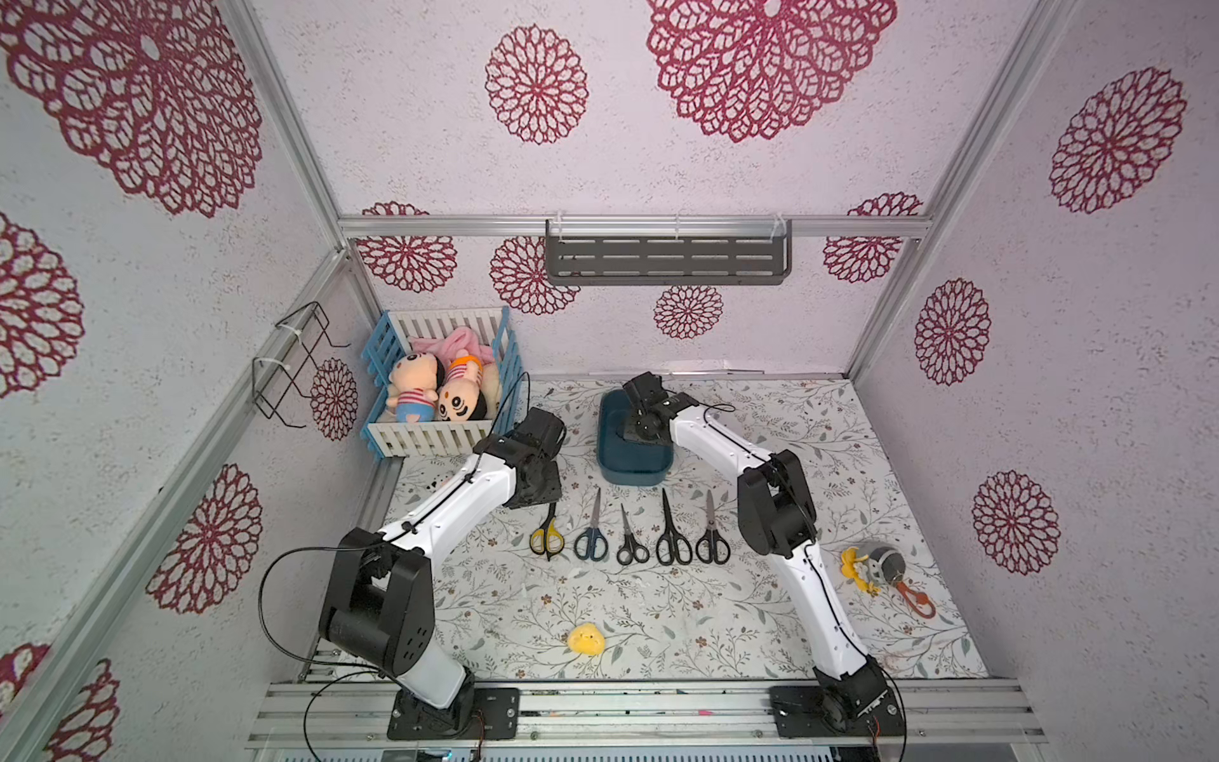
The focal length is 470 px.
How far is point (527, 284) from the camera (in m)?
1.087
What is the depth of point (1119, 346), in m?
0.629
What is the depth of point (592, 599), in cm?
87.6
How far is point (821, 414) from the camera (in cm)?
116.8
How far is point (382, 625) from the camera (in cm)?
44.5
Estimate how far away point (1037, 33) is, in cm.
71.4
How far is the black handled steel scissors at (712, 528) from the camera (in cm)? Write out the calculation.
Physical span ≈ 13.9 cm
Opposite edges: (712, 496), (712, 561)
Apparent span = 561 - 496 = 65 px
Depth = focal length × physical span / apparent span = 470 × 13.9 / 65 = 100.5 cm
